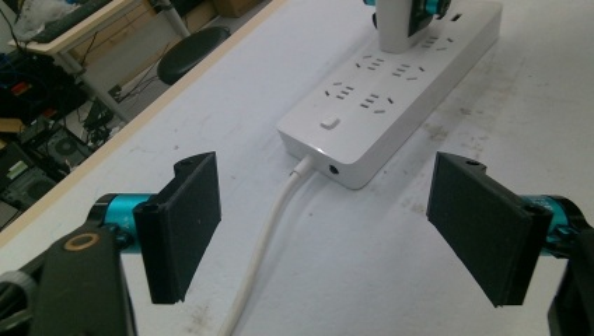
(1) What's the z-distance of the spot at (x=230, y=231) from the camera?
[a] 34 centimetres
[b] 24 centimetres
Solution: [b]
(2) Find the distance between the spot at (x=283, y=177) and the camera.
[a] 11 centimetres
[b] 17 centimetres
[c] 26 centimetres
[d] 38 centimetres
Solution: [c]
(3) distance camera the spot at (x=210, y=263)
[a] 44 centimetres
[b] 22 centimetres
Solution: [b]
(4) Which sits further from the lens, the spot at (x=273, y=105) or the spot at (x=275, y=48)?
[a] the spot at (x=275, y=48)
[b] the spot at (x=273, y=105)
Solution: [a]
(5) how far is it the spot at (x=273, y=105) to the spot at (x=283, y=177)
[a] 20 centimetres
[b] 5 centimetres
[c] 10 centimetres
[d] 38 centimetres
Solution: [c]
